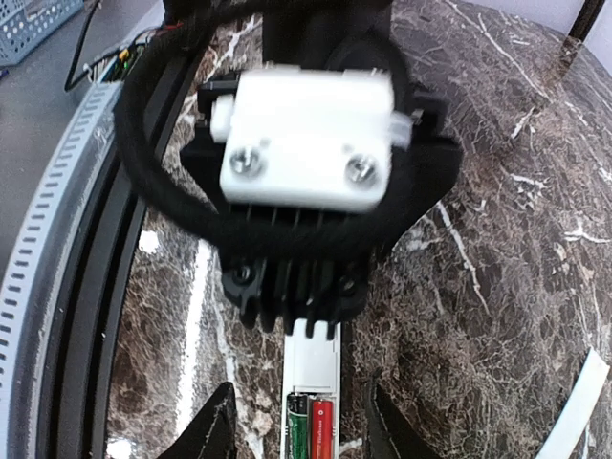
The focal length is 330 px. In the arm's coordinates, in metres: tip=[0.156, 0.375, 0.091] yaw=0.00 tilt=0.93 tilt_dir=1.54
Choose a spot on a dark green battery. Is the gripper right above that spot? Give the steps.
Dark green battery: at (296, 402)
Spot straight below the gripper: (293, 394)
Error right in the picture ≈ 0.002 m
Error up in the picture ≈ -0.004 m
Picture right, in the arm's axes = (cos(yaw), sin(yaw)) = (cos(0.00), sin(0.00)) = (1.000, 0.000)
Picture up, in the arm's axes = (-sin(yaw), cos(yaw)) = (0.000, 1.000)
Move = error right * picture right + error up * picture up = 0.002 * (1.000, 0.000) + (-0.004) * (0.000, 1.000) = (0.002, -0.004) m
New position = tip + move = (0.156, 0.375) + (0.002, -0.004) = (0.158, 0.371) m
Distance to move = sqrt(0.002^2 + (-0.004)^2) = 0.004 m
Lined up (within 0.02 m)? 0.004 < 0.02, so yes
